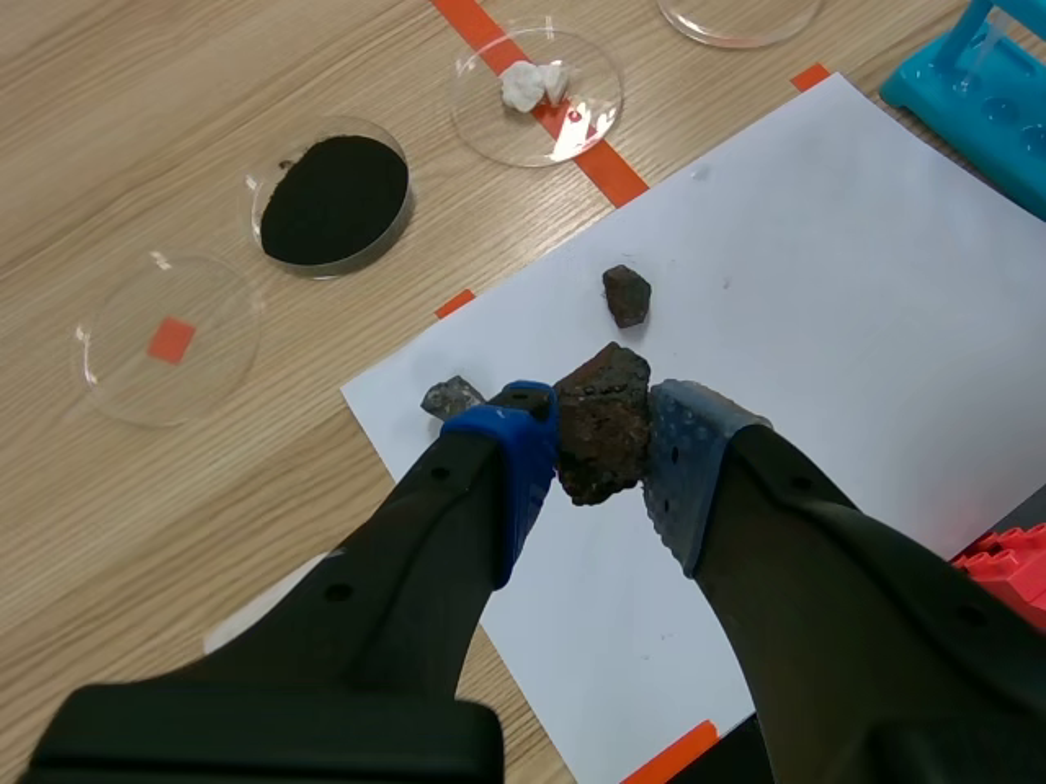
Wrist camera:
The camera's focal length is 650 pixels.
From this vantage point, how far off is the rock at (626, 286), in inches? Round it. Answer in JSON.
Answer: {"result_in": 11}
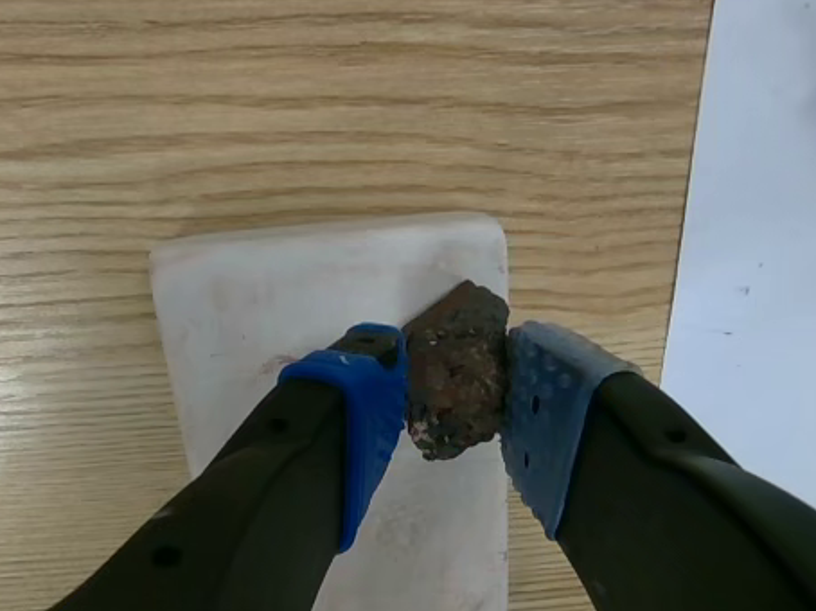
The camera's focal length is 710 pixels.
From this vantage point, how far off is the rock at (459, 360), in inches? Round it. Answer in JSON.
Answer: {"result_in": 5}
